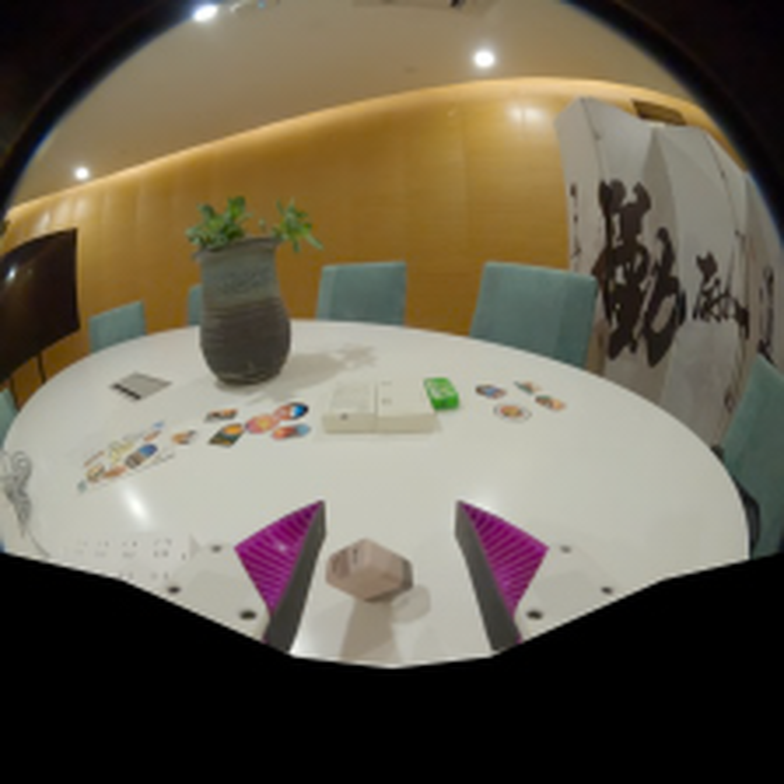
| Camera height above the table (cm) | 21.4 |
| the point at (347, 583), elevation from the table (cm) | 4.0 |
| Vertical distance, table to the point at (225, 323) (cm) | 13.6 |
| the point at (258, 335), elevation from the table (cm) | 10.2 |
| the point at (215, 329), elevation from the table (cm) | 12.7 |
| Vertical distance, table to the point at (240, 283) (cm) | 20.3 |
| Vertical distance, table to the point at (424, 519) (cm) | 0.0 |
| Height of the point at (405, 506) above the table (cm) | 0.0 |
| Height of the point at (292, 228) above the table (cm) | 30.2 |
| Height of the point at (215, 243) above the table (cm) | 28.8 |
